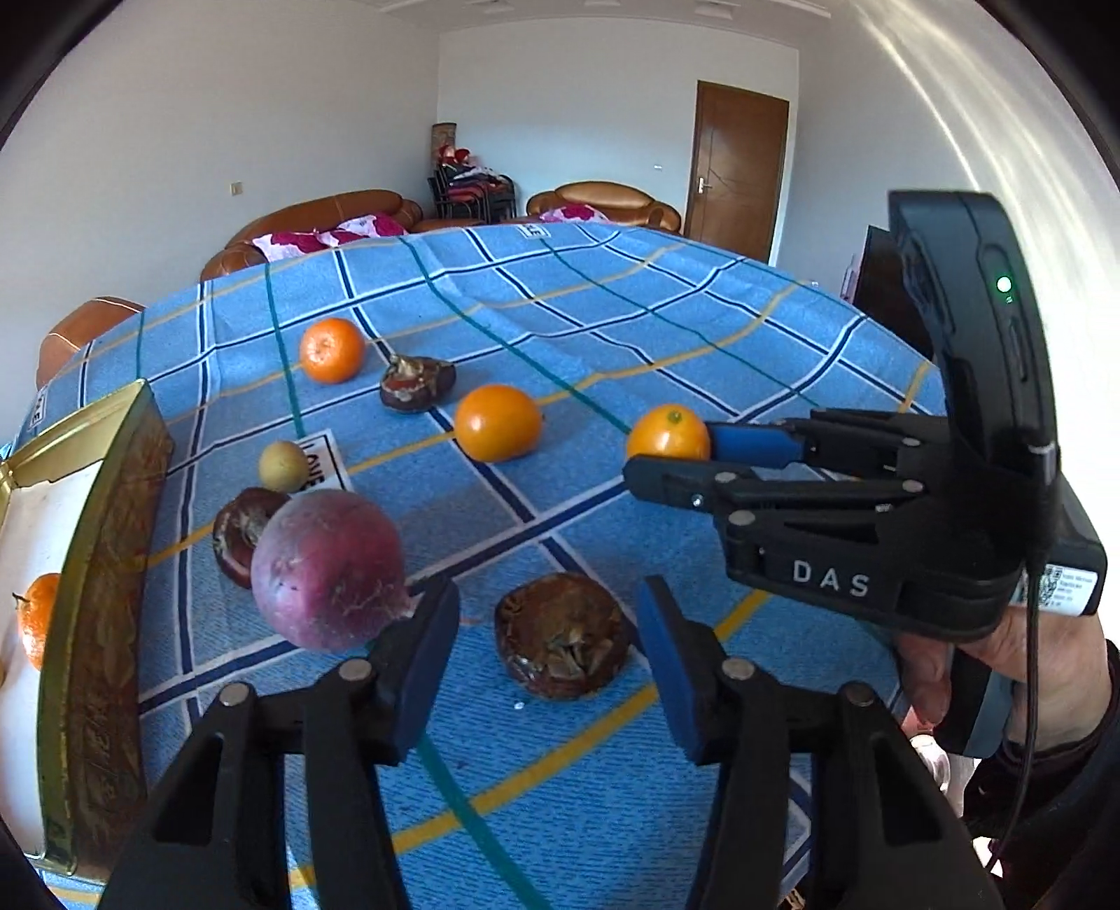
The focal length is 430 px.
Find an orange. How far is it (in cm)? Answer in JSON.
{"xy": [499, 421], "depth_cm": 18.6}
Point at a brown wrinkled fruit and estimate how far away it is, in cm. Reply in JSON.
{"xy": [561, 636], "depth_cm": 11.2}
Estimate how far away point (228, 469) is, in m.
0.192
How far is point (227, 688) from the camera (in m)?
0.064
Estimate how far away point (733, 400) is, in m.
0.261
